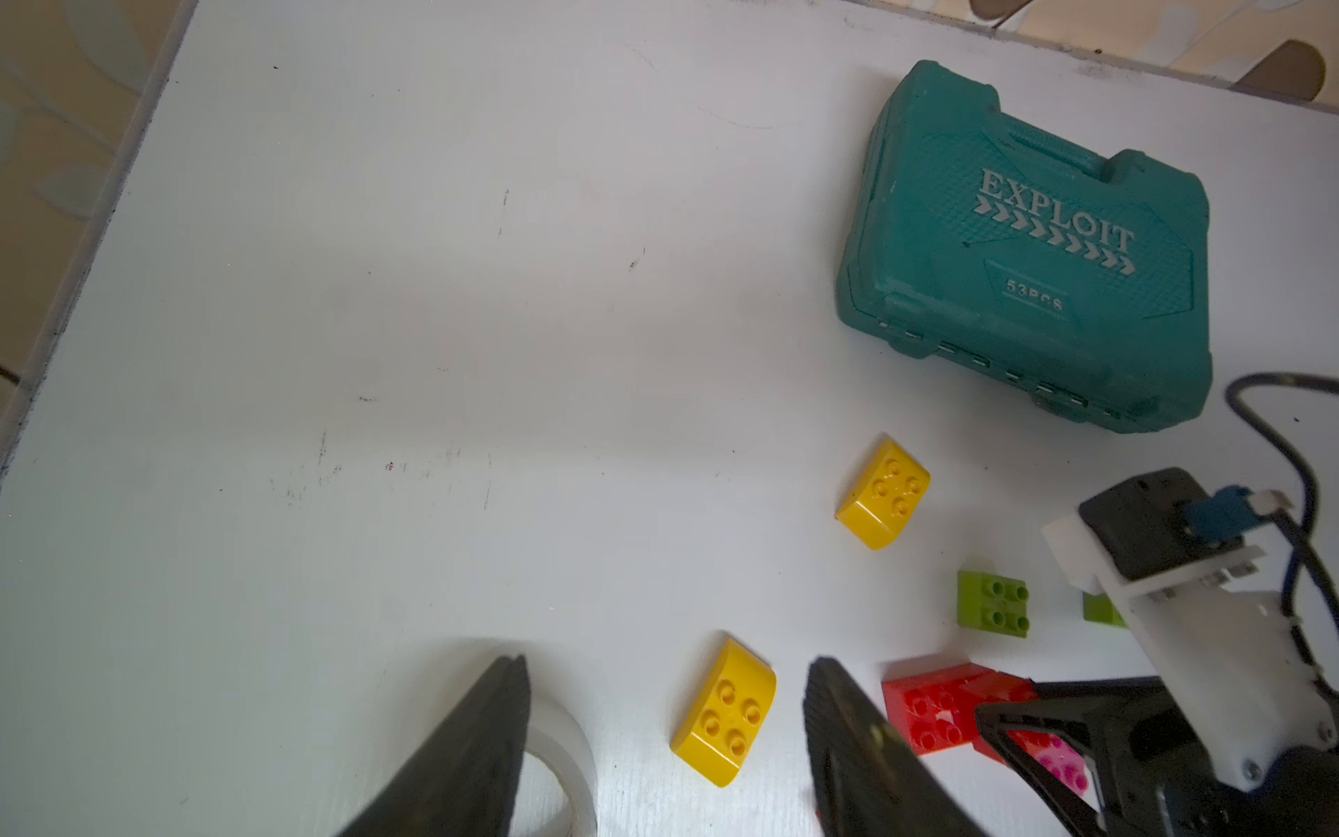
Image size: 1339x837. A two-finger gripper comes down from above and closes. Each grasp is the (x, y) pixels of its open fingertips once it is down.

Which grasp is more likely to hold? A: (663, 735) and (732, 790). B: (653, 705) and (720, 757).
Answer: A

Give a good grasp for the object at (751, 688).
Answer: [[683, 679], [764, 741]]

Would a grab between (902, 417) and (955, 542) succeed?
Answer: No

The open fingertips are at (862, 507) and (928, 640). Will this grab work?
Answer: No

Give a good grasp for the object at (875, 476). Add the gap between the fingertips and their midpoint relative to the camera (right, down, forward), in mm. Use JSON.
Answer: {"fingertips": [[847, 465], [913, 525]], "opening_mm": 55, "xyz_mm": [137, 47, 302]}

